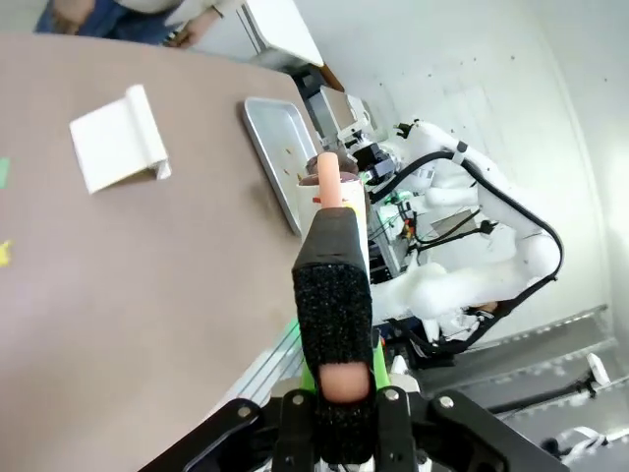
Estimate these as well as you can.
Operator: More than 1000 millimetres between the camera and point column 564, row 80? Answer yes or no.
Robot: yes
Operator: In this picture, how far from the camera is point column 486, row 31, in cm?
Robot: approximately 287.6 centimetres
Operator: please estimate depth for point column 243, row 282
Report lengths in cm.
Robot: approximately 60.9 centimetres
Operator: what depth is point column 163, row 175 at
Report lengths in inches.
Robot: approximately 19.7 inches
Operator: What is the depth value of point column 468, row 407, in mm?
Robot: approximately 88 millimetres
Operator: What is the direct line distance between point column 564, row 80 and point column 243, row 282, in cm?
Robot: approximately 362.2 centimetres
